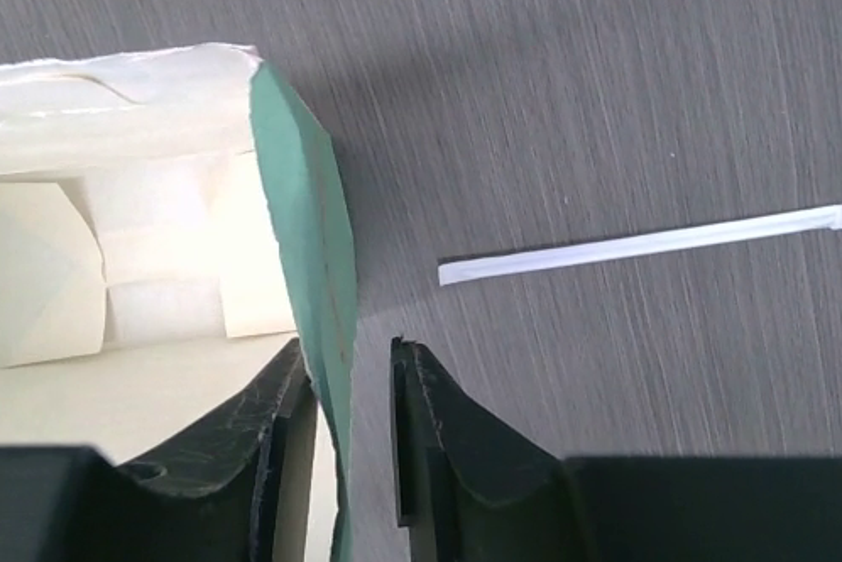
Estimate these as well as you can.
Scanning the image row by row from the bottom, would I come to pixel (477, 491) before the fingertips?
yes
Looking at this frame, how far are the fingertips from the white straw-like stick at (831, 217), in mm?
361
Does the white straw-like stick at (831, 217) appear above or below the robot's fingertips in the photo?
above
